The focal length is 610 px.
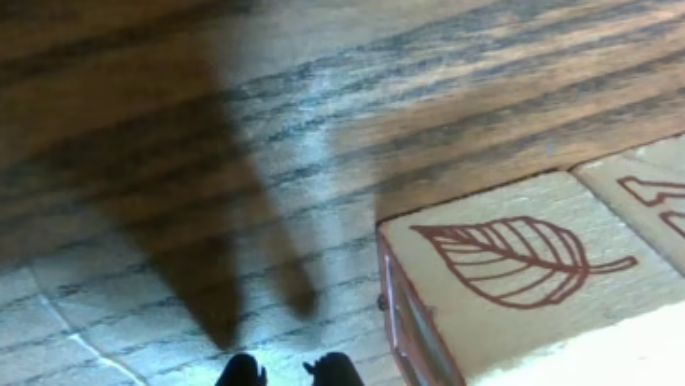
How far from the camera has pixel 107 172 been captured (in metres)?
0.072

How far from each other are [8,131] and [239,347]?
0.166ft

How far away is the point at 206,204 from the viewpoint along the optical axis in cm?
8.0

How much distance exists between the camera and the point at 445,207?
0.091 m

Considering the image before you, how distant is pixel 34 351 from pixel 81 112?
0.133 feet

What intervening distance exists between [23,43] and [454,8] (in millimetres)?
49

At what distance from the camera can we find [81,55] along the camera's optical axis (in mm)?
63

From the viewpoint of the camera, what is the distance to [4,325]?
0.266 ft

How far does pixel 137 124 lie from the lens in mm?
70

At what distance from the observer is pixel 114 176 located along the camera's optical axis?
0.073 metres

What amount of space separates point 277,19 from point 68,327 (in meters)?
0.053

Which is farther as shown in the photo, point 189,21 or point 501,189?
point 501,189

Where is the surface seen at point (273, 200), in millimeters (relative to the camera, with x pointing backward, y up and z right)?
(-83, -1, -10)

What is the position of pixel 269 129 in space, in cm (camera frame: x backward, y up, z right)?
(-7.6, 0.8, -0.9)

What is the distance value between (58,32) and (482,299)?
59mm

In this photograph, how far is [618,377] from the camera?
7.8 centimetres

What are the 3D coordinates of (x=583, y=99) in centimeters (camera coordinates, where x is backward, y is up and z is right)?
(-8.9, 1.3, 3.4)

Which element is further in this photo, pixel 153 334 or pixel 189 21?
pixel 153 334

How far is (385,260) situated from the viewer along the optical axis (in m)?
0.092

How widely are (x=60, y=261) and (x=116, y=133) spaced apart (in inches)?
0.83

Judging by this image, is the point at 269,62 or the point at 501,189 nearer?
the point at 269,62
